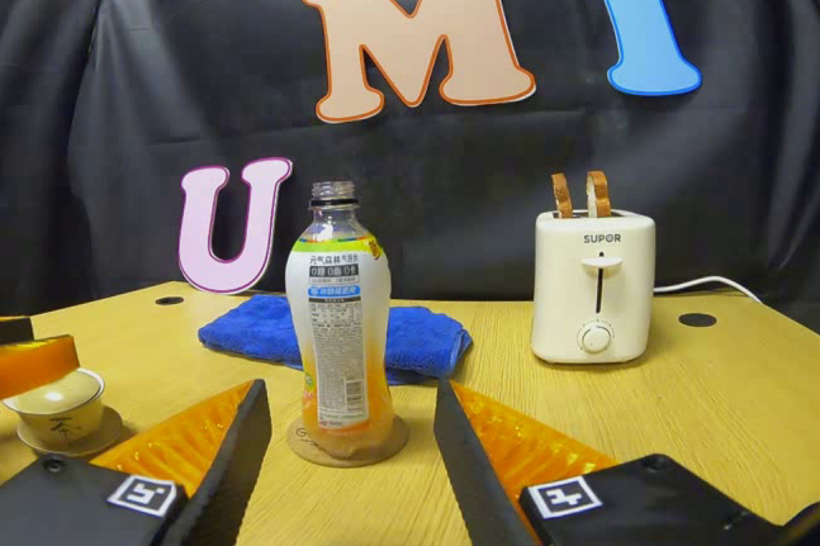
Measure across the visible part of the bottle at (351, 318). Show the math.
True size ≈ 5.7 cm
Edges: (293, 321), (388, 317)
Apparent size = √((388 - 293)² + (321 - 317)²) = 95 px
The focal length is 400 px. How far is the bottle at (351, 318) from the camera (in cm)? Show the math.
Depth = focal length × true size / apparent size = 400 × 5.7 / 95 = 24.0 cm
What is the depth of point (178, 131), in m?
0.91
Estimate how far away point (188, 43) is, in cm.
86.4
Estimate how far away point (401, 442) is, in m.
0.27
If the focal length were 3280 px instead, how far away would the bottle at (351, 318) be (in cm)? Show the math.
Depth = focal length × true size / apparent size = 3280 × 5.7 / 95 = 196.8 cm
